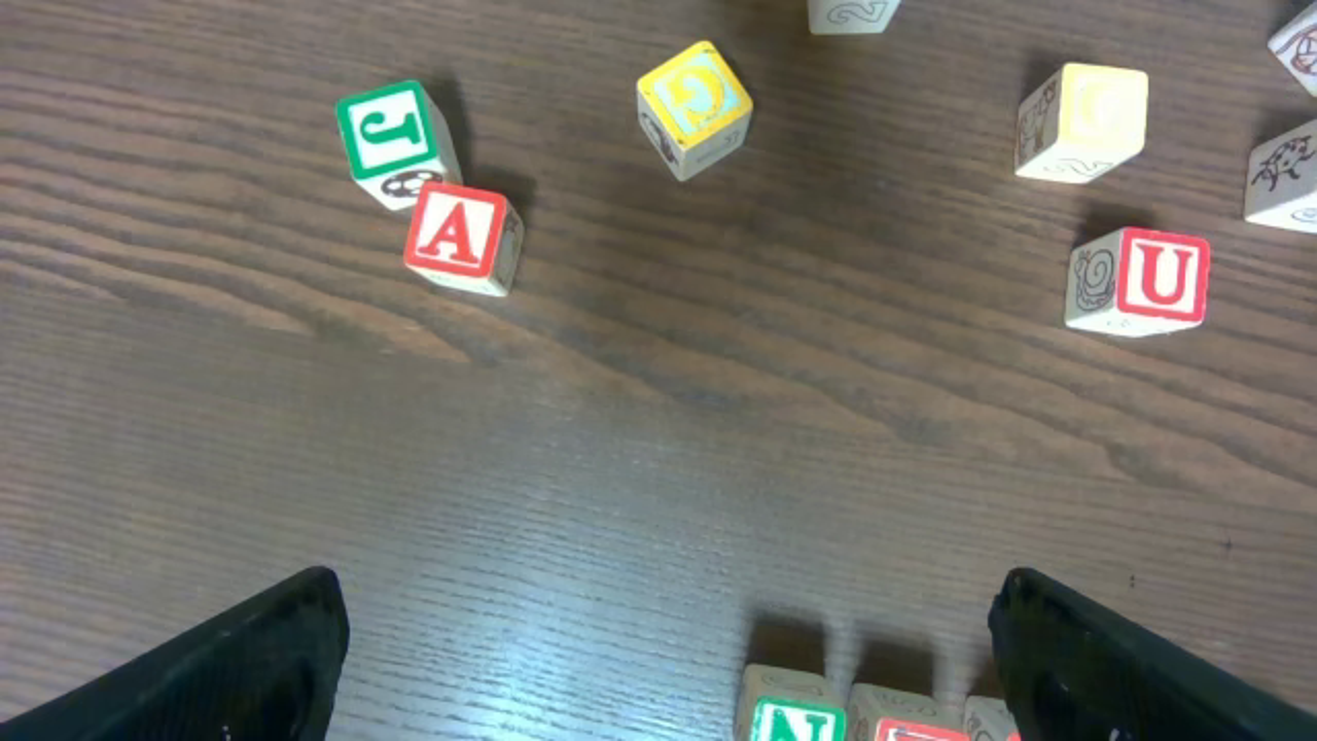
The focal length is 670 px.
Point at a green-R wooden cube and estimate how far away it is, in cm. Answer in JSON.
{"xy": [789, 709], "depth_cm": 21.1}
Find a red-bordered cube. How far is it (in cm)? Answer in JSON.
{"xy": [464, 239], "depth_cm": 22.3}
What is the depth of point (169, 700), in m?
0.07
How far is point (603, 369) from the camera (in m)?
0.25
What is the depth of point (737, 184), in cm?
25.6
